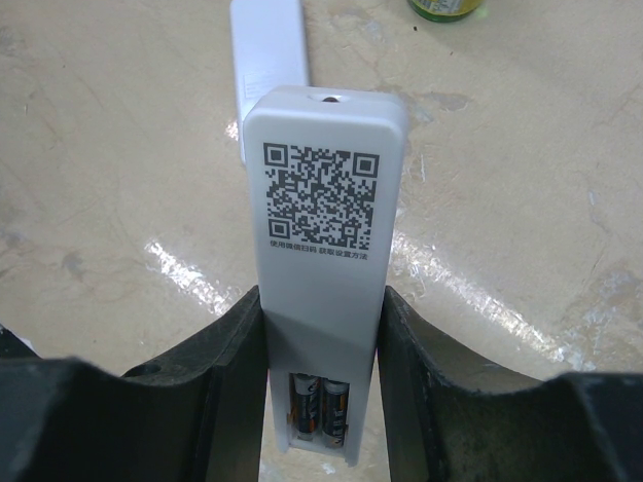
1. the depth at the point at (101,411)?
Somewhere near 38 mm.
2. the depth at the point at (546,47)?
Somewhere near 284 mm.
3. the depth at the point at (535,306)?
Somewhere near 265 mm.
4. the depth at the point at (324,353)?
Somewhere near 124 mm.
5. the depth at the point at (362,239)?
Somewhere near 98 mm.
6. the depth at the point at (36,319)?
Somewhere near 307 mm.
